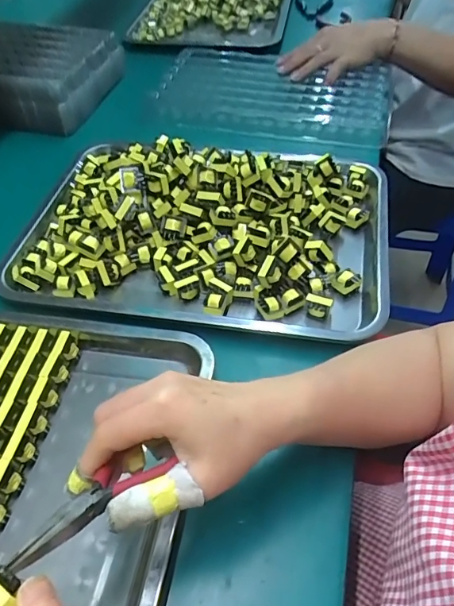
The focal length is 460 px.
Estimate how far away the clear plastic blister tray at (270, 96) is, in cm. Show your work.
Opposite edges: (160, 83), (392, 107)
Real size ≈ 35.4 cm
Apparent size = √((392 - 160)² + (107 - 83)²) = 233 px
Distance from the camera = focal length × real size / apparent size = 460 × 35.4 / 233 = 69.9 cm
